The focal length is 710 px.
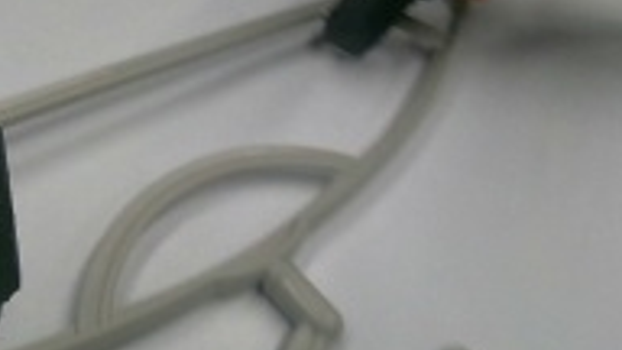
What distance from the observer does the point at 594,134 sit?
331 millimetres

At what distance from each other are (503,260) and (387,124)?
0.264ft

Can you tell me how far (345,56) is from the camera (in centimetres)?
34.4

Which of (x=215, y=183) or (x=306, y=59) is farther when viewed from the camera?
(x=306, y=59)

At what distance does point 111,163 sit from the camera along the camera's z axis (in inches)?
10.63

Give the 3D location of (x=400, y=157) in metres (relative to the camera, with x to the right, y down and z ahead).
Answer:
(0.037, -0.008, 0.299)

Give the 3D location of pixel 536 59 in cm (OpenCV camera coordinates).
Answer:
(11.8, -6.1, 36.7)

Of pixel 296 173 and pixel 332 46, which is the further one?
pixel 332 46

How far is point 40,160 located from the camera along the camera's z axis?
10.42 inches

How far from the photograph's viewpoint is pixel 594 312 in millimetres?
258

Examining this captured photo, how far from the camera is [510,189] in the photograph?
296 mm

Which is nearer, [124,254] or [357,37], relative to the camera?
[124,254]

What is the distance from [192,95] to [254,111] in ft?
0.092

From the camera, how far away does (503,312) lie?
0.827 feet

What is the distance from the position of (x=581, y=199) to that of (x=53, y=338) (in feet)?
0.693

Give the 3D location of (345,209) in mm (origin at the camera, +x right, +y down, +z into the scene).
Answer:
(13, 13, 273)

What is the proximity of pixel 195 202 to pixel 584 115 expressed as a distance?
19.4cm

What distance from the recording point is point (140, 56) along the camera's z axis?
1.033 feet

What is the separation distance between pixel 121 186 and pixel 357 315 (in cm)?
9.9

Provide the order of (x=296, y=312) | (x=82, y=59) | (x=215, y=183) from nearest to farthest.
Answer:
(x=296, y=312) < (x=215, y=183) < (x=82, y=59)

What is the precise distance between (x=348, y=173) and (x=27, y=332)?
13.2 centimetres

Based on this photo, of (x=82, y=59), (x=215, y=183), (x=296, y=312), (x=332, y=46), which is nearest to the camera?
(x=296, y=312)

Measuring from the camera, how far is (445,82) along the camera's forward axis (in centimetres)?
34.2
